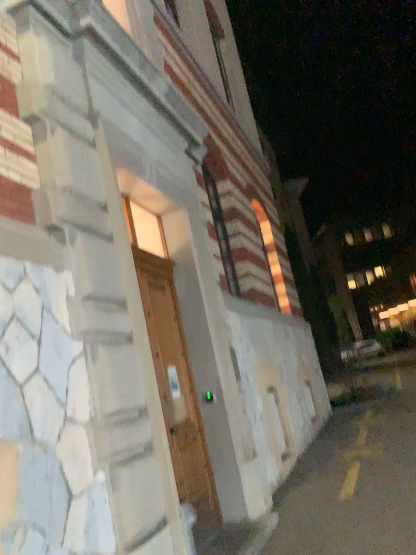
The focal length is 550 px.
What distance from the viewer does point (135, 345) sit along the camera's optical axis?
3939mm

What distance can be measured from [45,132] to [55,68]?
61cm

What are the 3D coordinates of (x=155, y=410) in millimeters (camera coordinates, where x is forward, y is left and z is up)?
(4008, 379, -966)

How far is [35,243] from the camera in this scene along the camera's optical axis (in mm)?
3302

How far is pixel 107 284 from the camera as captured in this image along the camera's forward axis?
3.91 meters

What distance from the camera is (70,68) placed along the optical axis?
4227 millimetres

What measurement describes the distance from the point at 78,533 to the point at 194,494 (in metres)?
1.77

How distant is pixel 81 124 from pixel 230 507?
11.5 feet

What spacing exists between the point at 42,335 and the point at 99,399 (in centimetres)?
61

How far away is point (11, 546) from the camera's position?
248cm

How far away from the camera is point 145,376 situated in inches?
157

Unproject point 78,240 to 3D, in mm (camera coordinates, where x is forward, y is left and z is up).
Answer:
(3755, 881, 253)

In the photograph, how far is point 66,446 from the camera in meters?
3.06

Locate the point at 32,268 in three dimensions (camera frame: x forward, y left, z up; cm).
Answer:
(321, 102, 5)

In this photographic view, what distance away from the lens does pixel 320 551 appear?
434 centimetres

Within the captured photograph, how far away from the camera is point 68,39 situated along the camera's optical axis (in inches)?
168

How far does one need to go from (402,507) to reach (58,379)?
11.2 feet
